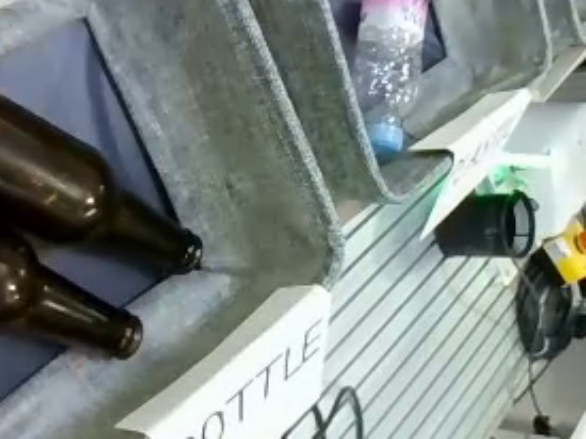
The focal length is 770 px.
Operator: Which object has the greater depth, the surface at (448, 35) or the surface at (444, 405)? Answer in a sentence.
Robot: I think the surface at (444, 405).
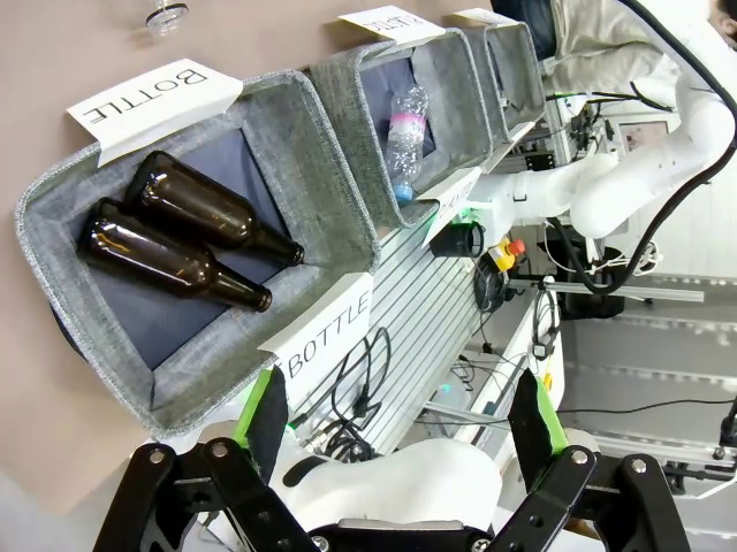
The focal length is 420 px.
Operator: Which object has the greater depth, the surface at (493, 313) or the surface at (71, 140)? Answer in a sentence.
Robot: I think the surface at (493, 313).
